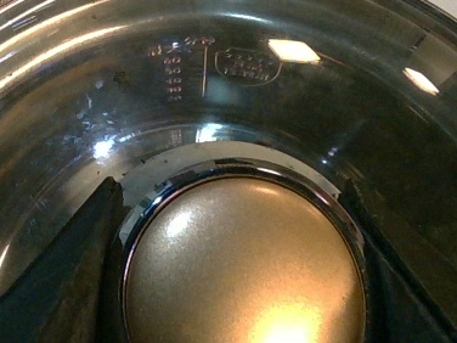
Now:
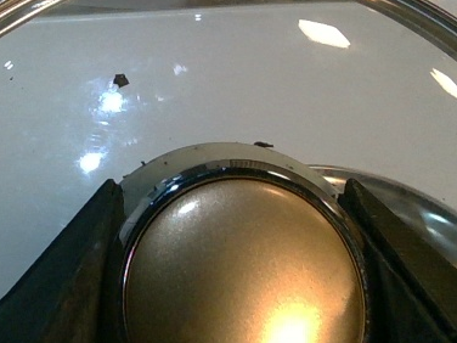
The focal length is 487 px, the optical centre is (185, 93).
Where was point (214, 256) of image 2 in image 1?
moved
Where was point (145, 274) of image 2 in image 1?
moved
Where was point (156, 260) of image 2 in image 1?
moved
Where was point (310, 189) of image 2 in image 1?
on the gripper
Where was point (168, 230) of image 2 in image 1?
moved
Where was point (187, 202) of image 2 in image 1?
moved
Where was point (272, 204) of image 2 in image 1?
moved
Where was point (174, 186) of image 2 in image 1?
moved
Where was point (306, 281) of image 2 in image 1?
moved
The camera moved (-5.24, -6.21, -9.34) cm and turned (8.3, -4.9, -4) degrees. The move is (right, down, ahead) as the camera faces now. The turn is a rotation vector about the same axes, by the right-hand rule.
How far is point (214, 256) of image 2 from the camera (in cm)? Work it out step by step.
Match in image 1: it moved, so can't triangulate
Estimated depth ≈ 7.8 cm
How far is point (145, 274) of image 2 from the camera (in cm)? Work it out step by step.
Match in image 1: it moved, so can't triangulate
Estimated depth ≈ 7.7 cm
